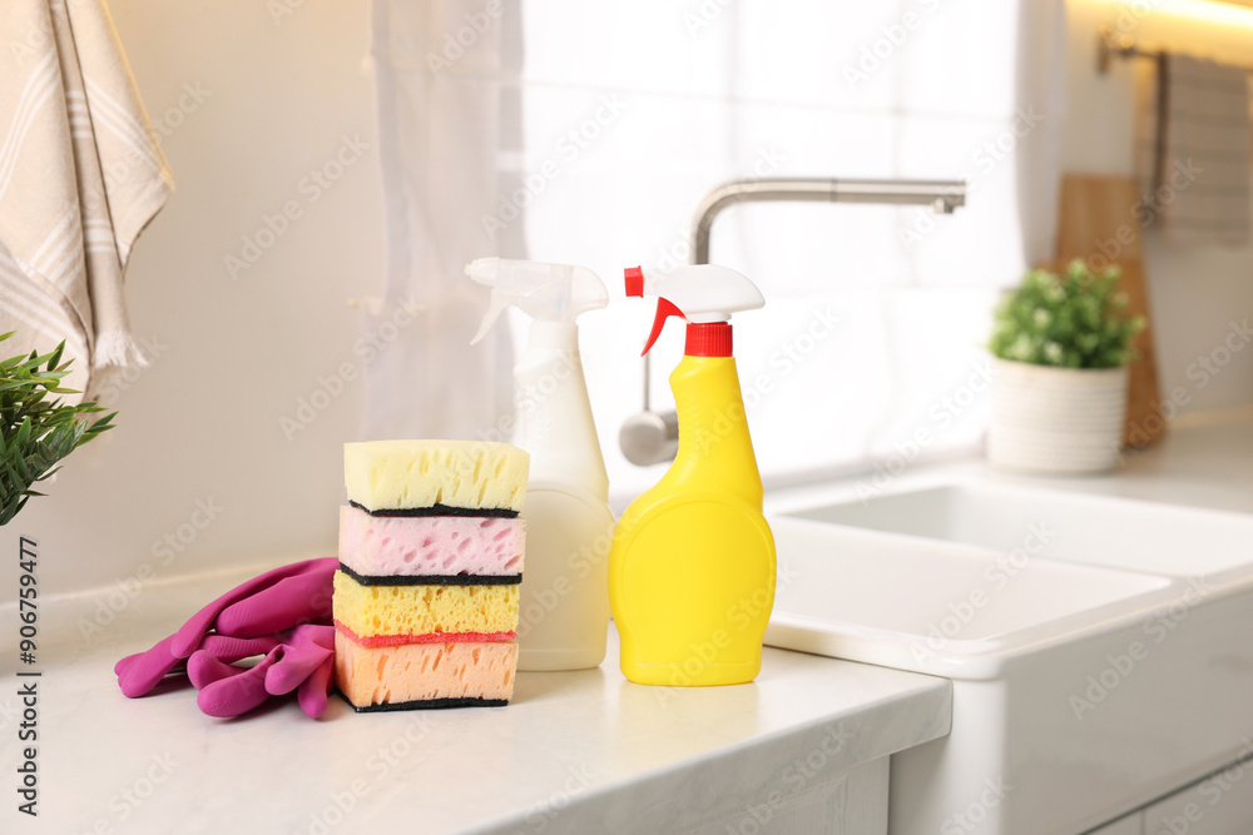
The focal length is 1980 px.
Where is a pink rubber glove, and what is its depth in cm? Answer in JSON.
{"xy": [239, 622], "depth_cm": 117.9}
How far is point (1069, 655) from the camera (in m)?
1.272
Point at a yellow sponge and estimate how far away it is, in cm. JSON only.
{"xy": [436, 476], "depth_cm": 112.2}
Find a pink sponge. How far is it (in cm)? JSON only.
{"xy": [430, 546], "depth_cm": 112.2}
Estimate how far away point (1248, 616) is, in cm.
145.9
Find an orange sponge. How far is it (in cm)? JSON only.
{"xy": [424, 674], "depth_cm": 113.7}
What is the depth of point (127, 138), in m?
1.288
